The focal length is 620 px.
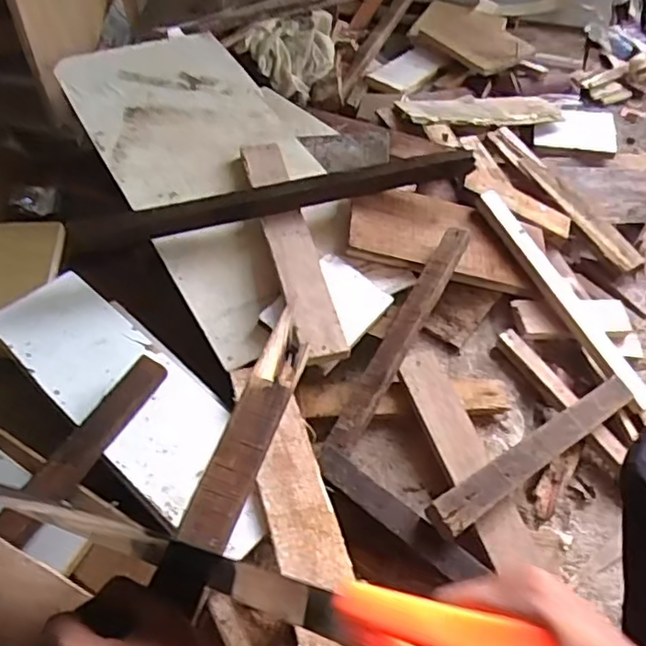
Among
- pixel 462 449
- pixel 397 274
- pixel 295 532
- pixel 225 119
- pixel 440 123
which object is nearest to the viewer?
pixel 295 532

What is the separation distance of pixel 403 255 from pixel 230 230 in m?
0.218

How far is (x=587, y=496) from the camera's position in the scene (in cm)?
71.4

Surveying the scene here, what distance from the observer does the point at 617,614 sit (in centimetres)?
63.9

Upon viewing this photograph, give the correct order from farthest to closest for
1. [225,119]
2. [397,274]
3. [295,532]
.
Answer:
[225,119]
[397,274]
[295,532]

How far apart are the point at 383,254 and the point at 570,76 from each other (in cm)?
70.5

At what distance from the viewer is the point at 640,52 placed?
4.250 ft

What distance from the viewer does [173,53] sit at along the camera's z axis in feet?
3.121

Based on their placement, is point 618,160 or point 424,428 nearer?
point 424,428

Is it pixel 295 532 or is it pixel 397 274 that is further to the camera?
pixel 397 274

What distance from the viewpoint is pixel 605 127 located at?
1.112 metres

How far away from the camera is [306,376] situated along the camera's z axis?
740mm

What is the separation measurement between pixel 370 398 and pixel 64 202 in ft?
1.677

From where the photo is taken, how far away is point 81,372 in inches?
26.76

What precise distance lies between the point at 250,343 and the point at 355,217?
21.0cm

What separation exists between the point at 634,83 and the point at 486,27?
32.6 centimetres

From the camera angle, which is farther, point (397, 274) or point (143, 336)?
point (397, 274)

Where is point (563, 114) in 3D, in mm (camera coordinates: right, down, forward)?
(426, -370, 1103)

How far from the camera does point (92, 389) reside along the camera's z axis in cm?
66.7

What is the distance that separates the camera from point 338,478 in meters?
0.634

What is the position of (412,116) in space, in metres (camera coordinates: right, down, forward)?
(0.147, -0.340, 1.027)

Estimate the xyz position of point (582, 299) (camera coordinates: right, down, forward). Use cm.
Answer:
(35.7, -3.2, 85.8)

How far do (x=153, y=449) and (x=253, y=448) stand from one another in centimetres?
23.4
